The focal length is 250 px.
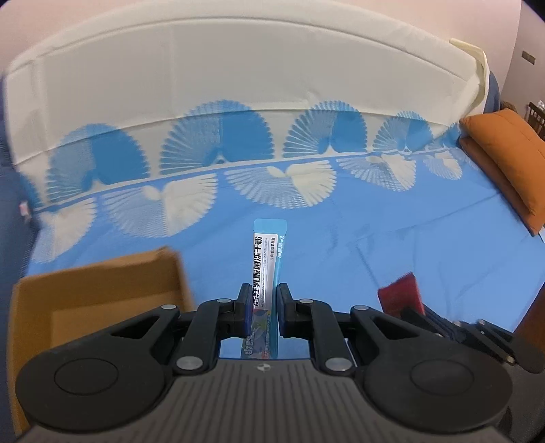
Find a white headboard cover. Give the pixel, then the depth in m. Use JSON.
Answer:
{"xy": [238, 85], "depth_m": 0.469}

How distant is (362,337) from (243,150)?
1.773 feet

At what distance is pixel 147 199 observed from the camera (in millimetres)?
499

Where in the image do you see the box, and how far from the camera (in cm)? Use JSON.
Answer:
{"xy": [102, 290], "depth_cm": 30.8}

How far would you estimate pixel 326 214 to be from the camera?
49.9 cm

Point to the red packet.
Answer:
(399, 295)

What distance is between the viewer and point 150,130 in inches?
18.11

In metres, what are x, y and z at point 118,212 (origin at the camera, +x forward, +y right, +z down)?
(0.474, -0.313, -0.032)

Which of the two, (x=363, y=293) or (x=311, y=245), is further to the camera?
(x=311, y=245)

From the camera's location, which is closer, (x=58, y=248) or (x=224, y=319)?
(x=224, y=319)

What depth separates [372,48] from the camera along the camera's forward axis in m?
0.474

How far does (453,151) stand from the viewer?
63.6 cm

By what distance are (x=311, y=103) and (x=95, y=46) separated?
0.493 metres

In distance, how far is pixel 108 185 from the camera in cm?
49.5

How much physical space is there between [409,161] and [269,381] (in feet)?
2.204

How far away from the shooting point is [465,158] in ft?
2.035

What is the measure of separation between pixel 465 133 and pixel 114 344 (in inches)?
43.15

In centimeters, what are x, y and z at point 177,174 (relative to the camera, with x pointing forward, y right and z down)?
(54.8, -20.1, -12.0)

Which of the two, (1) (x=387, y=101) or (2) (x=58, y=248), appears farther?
(1) (x=387, y=101)

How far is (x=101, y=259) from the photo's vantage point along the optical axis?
40.4cm
